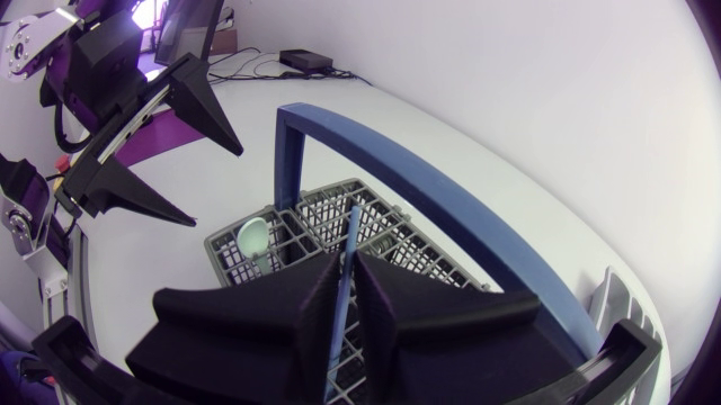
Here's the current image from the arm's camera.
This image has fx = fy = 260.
* **range to pixel (x=526, y=147):** 54 centimeters
* **3D dist pixel (x=435, y=126) to pixel (x=311, y=158):** 38 centimeters
* **proximity winner pixel (x=260, y=125) vs pixel (x=435, y=126):** pixel (x=260, y=125)
* **pixel (x=452, y=60) depth (from camera):** 61 centimeters
